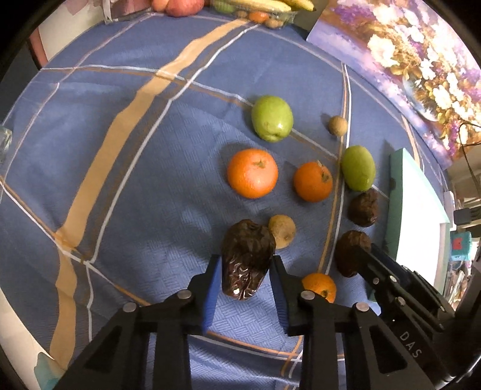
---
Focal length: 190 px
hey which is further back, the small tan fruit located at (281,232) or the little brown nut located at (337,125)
Looks like the little brown nut.
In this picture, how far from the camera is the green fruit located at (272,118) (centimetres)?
Its depth is about 14.9 cm.
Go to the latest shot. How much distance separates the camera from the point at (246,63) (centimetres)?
Approximately 19.0 cm.
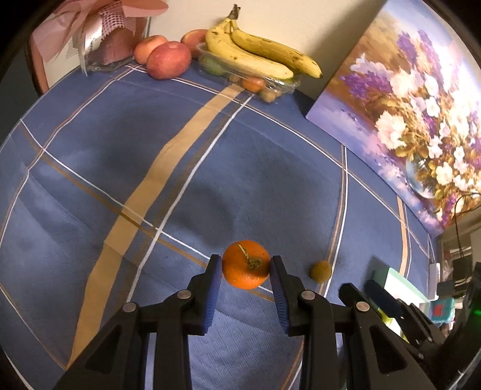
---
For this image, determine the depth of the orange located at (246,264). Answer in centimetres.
The orange located at (246,264) sits about 11.7 cm away.
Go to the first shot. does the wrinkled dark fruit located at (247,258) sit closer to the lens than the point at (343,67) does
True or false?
True
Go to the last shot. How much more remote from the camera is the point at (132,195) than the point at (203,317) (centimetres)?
It's 9.7 cm farther away.
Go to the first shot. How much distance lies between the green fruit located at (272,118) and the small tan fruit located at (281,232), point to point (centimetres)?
Looks like 10.1 cm.
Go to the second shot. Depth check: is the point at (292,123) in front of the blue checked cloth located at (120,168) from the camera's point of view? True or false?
False
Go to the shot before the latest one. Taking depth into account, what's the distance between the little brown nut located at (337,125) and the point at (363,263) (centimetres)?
Just about 15.8 cm.
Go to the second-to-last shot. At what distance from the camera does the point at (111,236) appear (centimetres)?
12.9 cm from the camera.
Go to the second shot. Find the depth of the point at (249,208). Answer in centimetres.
19.7 cm.
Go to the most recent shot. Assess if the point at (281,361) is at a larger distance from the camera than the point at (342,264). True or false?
False
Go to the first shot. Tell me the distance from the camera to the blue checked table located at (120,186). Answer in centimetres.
About 13.8 cm from the camera.
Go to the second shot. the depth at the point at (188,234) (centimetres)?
17.0 cm.
